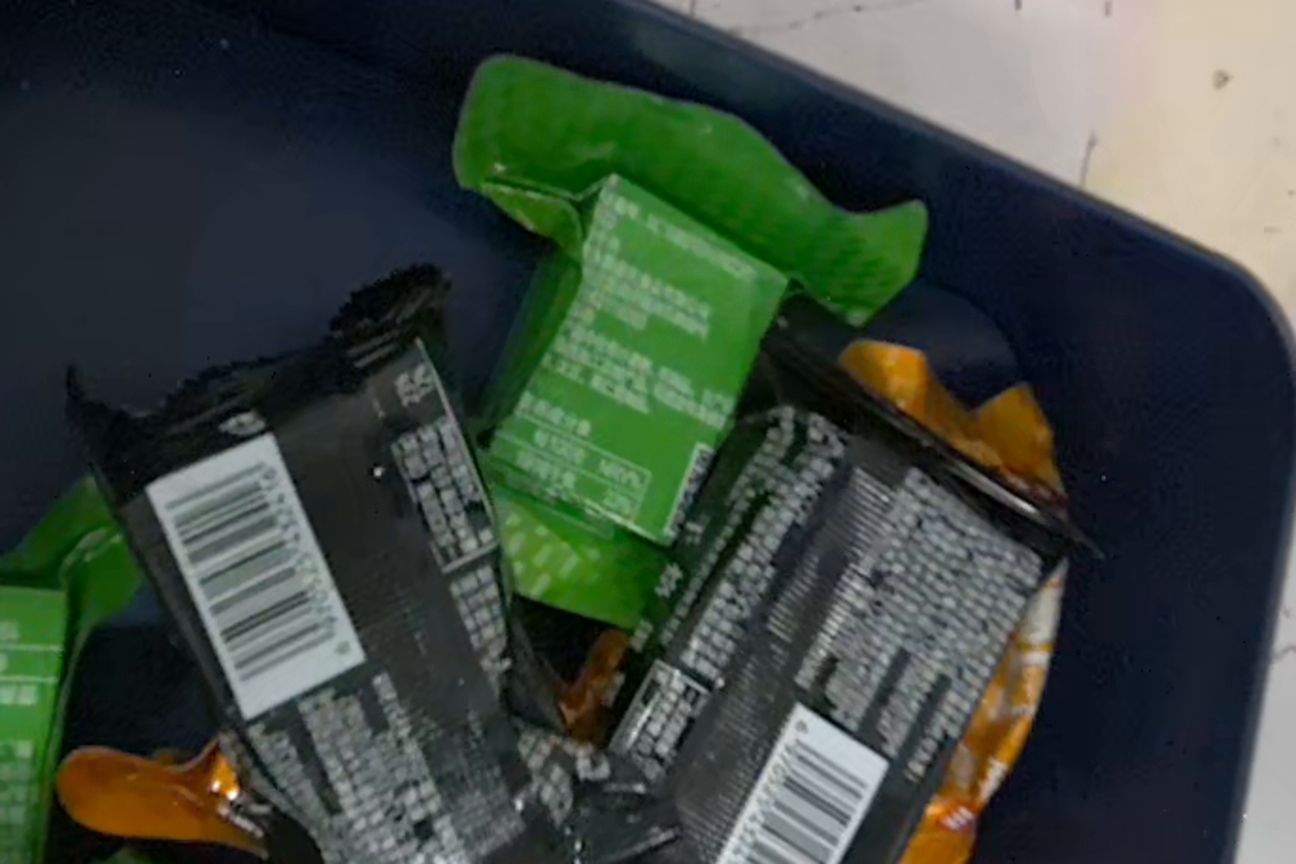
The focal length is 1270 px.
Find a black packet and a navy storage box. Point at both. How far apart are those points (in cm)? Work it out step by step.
Black packet: at (853, 572), depth ≈ 17.3 cm
Navy storage box: at (99, 108), depth ≈ 17.1 cm
Difference across the image ≈ 11.8 cm
Depth difference = 17.3 − 17.1 = 0.2 cm
Distance = √(difference across the image² + depth difference²) = √(11.8² + 0.2²) = 11.8 cm
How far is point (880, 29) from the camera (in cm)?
21.6
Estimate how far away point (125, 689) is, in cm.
17.5
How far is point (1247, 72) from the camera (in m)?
0.24
